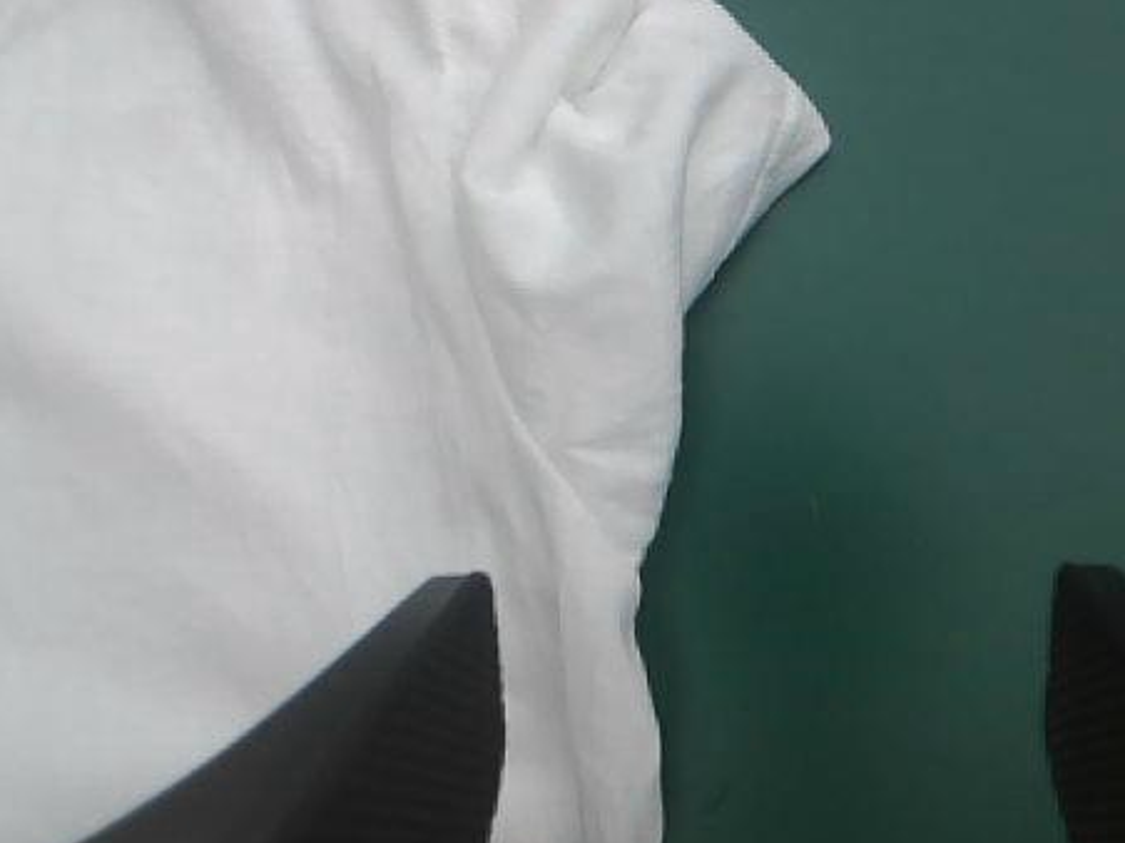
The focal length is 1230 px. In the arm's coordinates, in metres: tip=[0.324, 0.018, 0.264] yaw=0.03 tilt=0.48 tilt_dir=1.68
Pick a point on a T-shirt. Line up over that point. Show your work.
T-shirt: at (359, 175)
Spot straight below the gripper: (777, 552)
Gap right in the picture ≈ -0.105 m
Gap up in the picture ≈ 0.091 m
Picture right, in the arm's axes = (cos(yaw), sin(yaw)) = (cos(0.03), sin(0.03)) = (1.000, 0.030)
Picture up, in the arm's axes = (-sin(yaw), cos(yaw)) = (-0.030, 1.000)
Move = gap right × picture right + gap up × picture up = -0.105 × (1.000, 0.030) + 0.091 × (-0.030, 1.000) = (-0.108, 0.088) m
Target = tip + move = (0.324, 0.018) + (-0.108, 0.088) = (0.216, 0.106) m
Length of the move = √((-0.108)² + 0.088²) = 0.139 m
Already lined up (within 0.02 m)? 0.139 ≥ 0.02, so no
